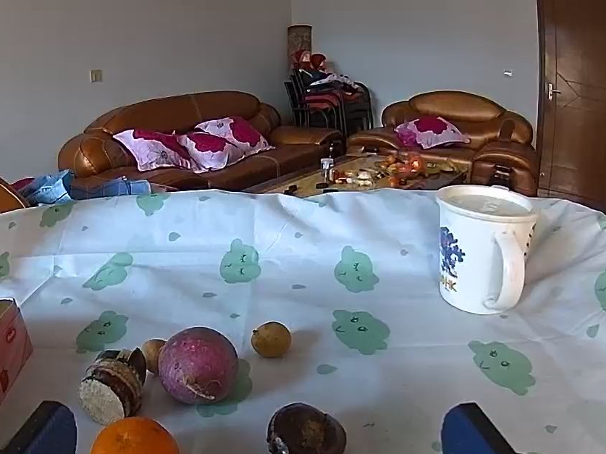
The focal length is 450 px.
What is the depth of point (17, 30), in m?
2.154
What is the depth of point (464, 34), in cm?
335.0
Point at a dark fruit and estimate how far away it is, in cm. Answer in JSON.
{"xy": [306, 441], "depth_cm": 21.9}
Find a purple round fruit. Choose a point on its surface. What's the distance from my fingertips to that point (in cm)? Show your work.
Where the fingertips would meet: at (261, 400), depth ~ 12.9 cm
Purple round fruit: at (198, 359), depth ~ 26.4 cm
Ahead = object depth - fingertip depth = 26.4 - 12.9 = 13.5 cm
Right of the fingertips ~ -3.7 cm
Down from the fingertips ~ 1.3 cm
Total distance = sqrt(ahead**2 + right**2 + down**2) = sqrt(13.5**2 + (-3.7)**2 + 1.3**2) = 14.1 cm
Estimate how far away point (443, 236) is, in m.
0.368
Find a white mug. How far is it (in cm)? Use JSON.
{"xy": [487, 225], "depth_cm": 32.1}
